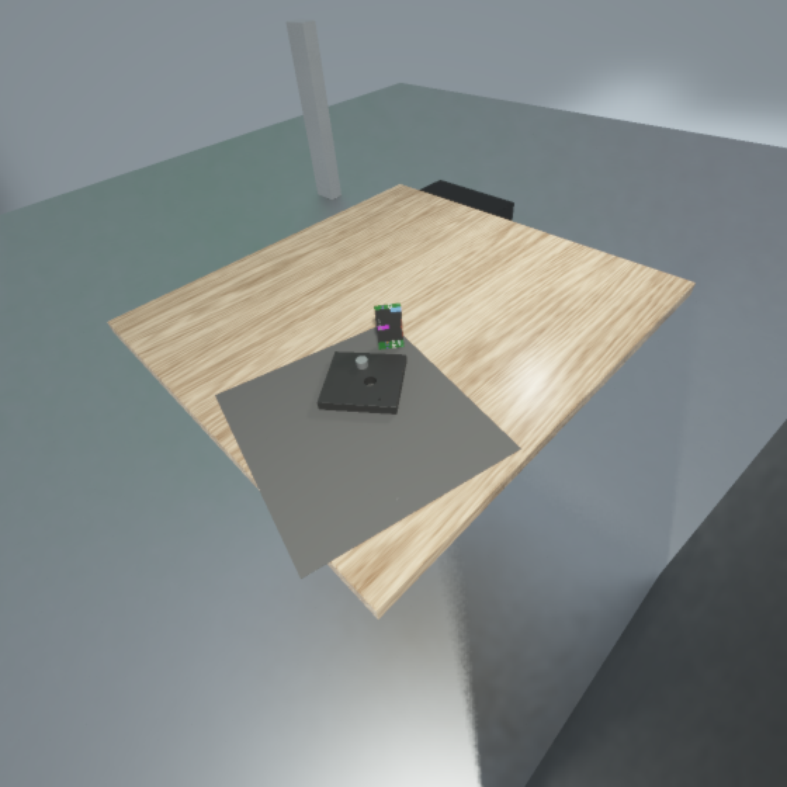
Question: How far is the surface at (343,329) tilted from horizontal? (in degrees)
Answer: 0°

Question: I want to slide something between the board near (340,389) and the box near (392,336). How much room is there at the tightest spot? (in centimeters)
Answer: 2.7 centimeters

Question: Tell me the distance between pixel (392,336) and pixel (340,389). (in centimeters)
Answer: 13.8 centimeters

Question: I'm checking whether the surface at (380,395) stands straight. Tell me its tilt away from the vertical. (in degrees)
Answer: 90°

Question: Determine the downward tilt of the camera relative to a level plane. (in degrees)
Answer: 46°

